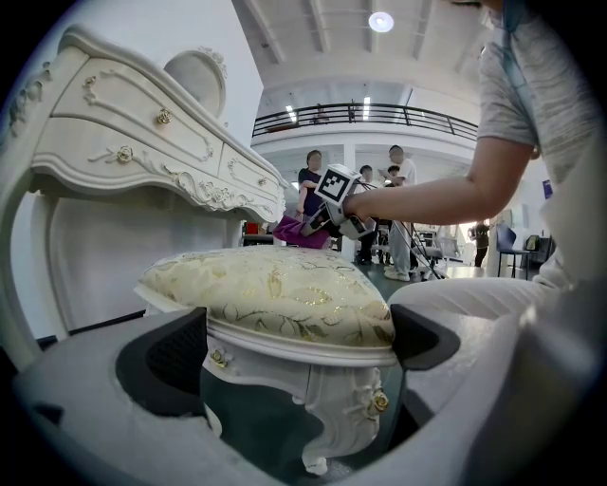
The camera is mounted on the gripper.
Work out how far the seat located at column 276, row 290 is from the camera's viewpoint. 9.4 cm
Compute the depth of the cloth located at column 298, row 232 in camera coordinates. 37.6 cm
camera to point column 266, row 131 distance pls 312.2 cm
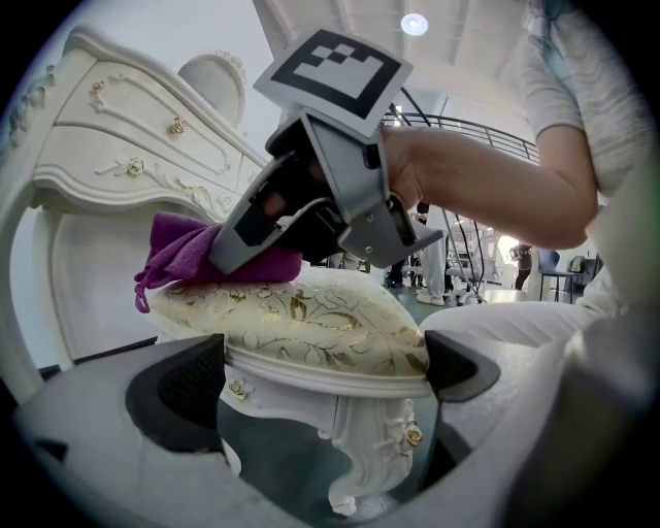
Work out how far the cushion located at column 300, row 315 is from the camera's viewpoint. 9.5 cm
Compute the depth of point column 273, row 203 in camera coordinates. 10.4 cm
camera to point column 308, row 133 distance pls 7.3 cm
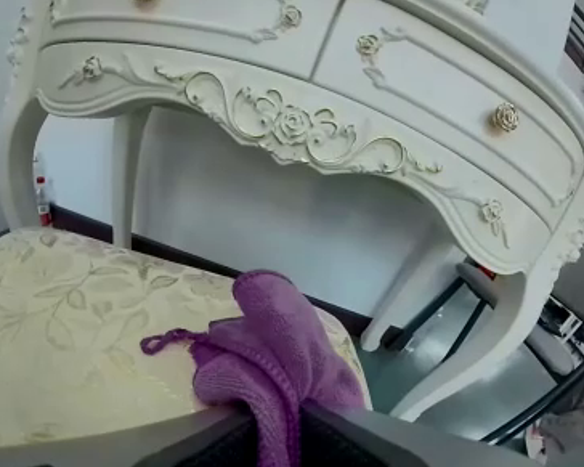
Work out how far the purple cloth located at column 276, row 352 is from the camera's viewpoint. 9.9 cm
Compute the depth of point column 76, row 199 in camera coordinates. 76.0 cm
camera to point column 174, row 281 distance pls 16.9 cm
